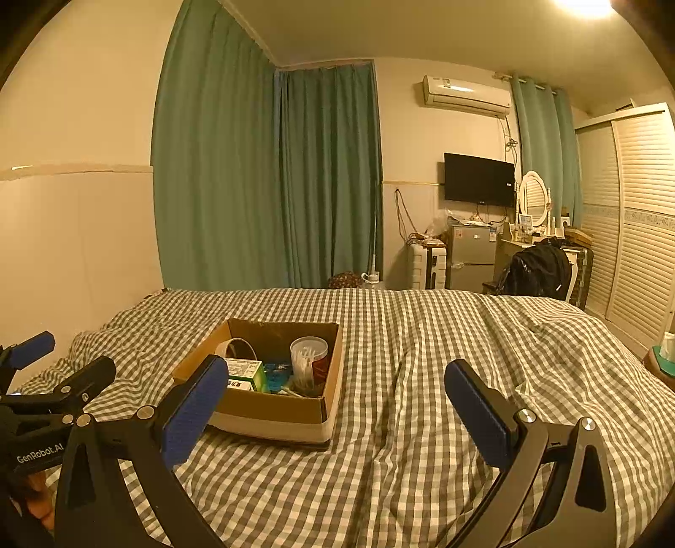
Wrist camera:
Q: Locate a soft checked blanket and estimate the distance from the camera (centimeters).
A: column 422, row 380, 40 cm
